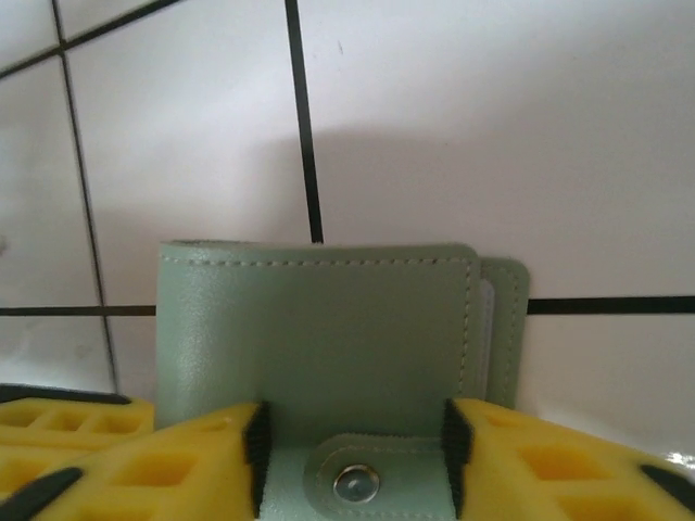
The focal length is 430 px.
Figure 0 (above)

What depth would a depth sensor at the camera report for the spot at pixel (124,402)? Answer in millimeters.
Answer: Approximately 118 millimetres
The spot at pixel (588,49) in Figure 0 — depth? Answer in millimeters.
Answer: Approximately 89 millimetres
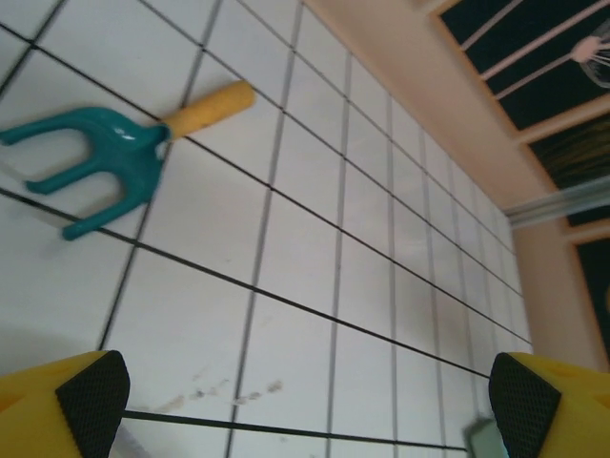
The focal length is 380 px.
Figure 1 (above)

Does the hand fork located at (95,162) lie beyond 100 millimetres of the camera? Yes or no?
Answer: Yes
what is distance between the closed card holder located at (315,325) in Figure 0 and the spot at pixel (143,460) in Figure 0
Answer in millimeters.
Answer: Approximately 38 millimetres
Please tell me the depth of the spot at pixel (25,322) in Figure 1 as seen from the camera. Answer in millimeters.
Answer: Approximately 195 millimetres
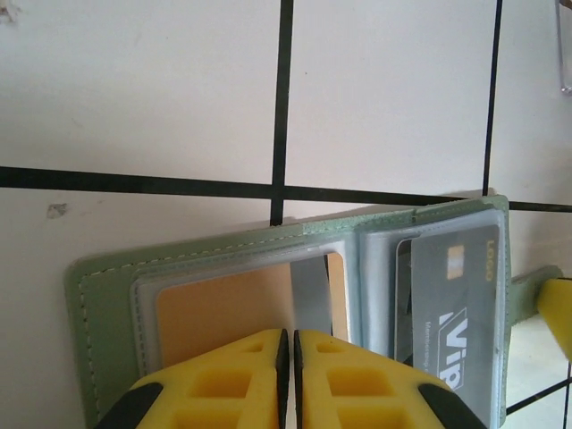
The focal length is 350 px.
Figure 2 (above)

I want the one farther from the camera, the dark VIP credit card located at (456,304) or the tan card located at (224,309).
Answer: The dark VIP credit card
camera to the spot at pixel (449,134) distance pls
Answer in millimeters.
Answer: Approximately 133 millimetres
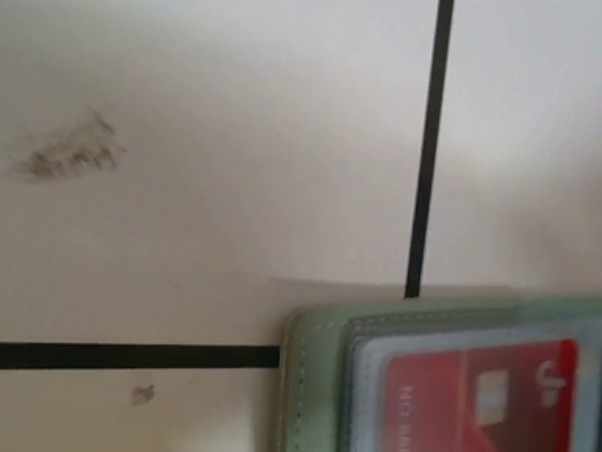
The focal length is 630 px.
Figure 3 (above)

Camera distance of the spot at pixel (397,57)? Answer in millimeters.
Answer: Approximately 120 millimetres
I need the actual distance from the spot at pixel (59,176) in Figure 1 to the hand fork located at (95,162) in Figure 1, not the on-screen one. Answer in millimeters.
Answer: Approximately 24 millimetres
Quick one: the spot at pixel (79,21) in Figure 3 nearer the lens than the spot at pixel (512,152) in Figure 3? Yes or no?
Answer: Yes
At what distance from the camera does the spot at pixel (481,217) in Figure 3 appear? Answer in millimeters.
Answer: Approximately 132 millimetres
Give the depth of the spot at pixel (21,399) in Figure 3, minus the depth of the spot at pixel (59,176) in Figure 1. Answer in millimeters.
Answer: -128 millimetres
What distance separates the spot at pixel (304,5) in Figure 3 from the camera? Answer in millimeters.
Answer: Approximately 111 millimetres
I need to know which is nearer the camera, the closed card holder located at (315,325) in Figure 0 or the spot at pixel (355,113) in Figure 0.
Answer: The closed card holder located at (315,325) in Figure 0
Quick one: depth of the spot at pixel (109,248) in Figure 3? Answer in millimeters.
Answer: Approximately 97 millimetres
